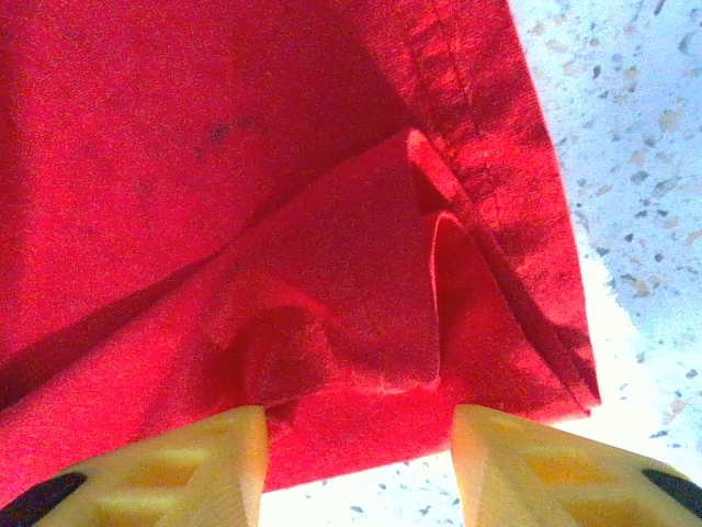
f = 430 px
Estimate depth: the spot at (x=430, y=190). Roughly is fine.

Approximately 9 centimetres.

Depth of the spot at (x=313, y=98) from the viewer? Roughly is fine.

Approximately 9 centimetres.

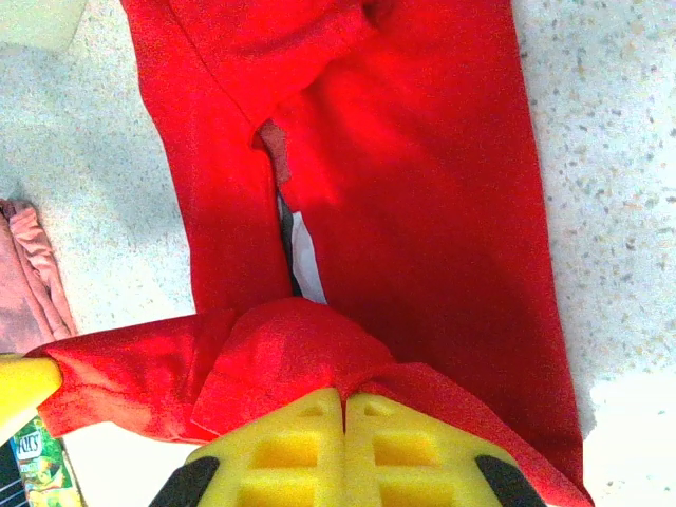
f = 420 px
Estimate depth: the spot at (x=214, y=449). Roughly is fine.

Approximately 7 centimetres.

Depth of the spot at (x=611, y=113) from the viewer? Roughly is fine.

Approximately 16 centimetres.

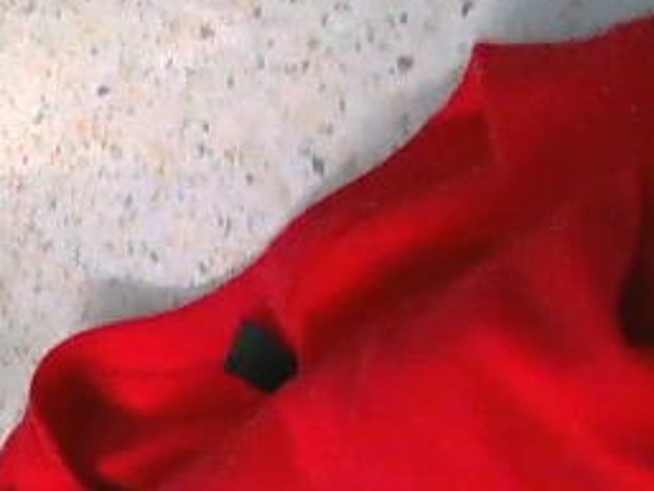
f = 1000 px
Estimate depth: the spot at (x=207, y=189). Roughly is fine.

Approximately 23 centimetres.

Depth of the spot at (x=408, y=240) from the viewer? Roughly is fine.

Approximately 17 centimetres.

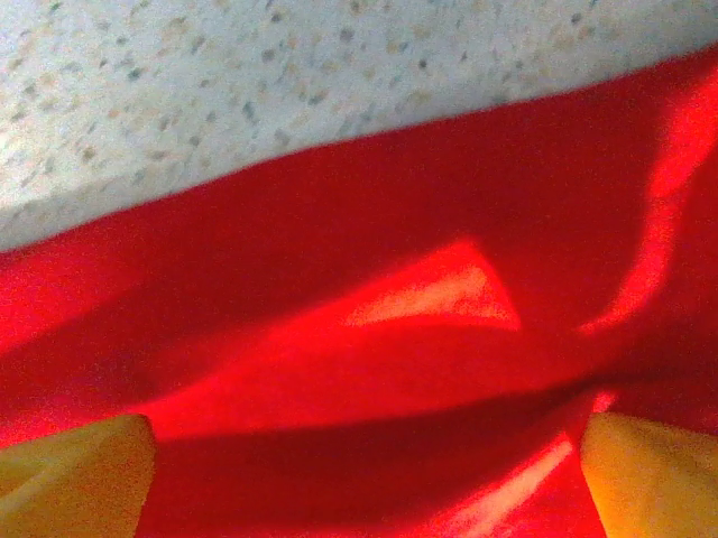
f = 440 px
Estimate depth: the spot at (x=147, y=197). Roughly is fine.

Approximately 10 centimetres.

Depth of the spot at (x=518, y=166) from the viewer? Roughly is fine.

Approximately 8 centimetres.

